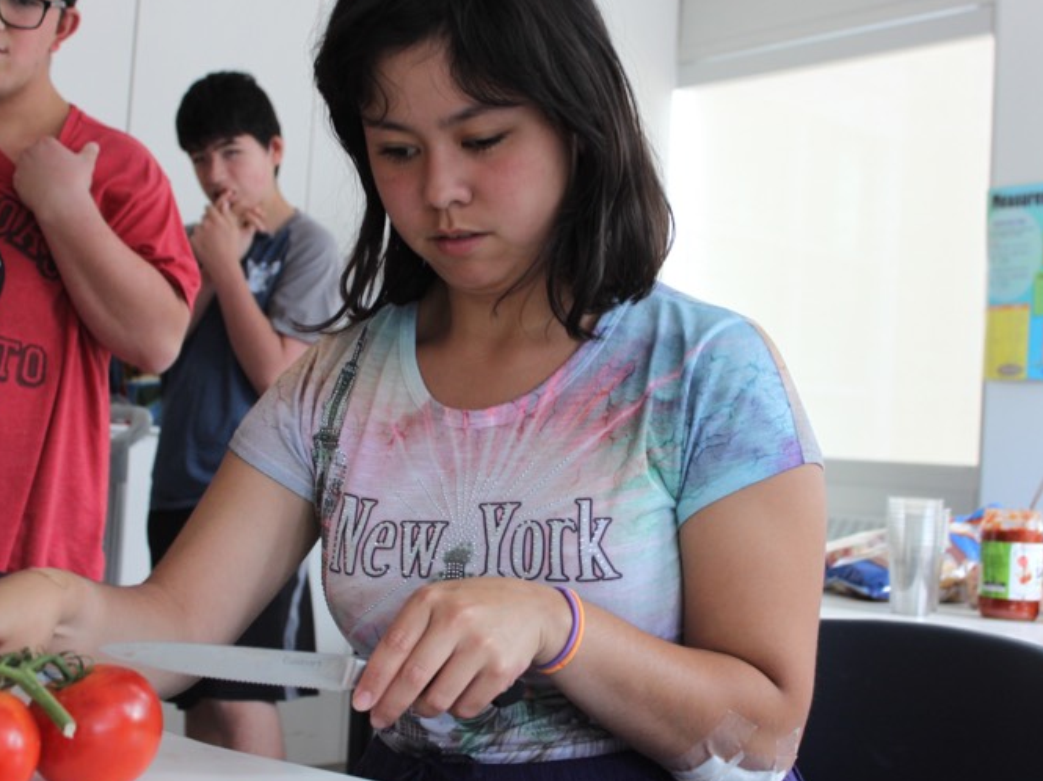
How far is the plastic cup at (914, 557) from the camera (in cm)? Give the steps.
Opposite edges: (920, 497), (917, 618)
Physical span: about 19.4 cm
Span in pixels = sqrt((920 - 917)^2 + (618 - 497)^2) = 121 px
Focal length: about 1280 px
Distance = focal length * physical span / span in pixels = 1280 * 19.4 / 121 = 205.2 cm
